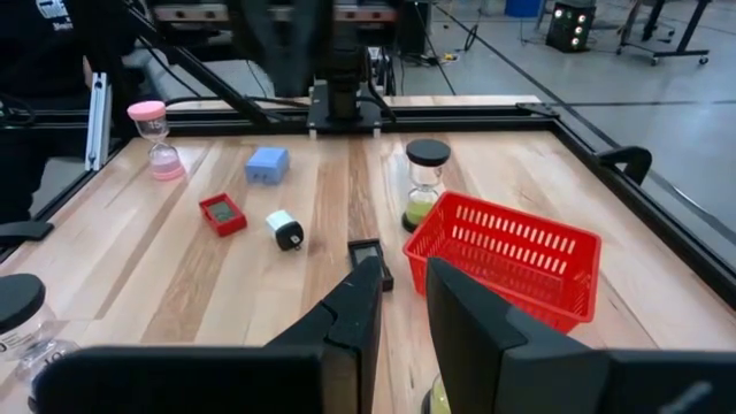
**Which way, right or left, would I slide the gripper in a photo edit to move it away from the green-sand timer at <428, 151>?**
Left.

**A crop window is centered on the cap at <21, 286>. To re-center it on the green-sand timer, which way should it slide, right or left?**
Right.

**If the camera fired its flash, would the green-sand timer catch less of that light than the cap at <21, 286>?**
Yes.

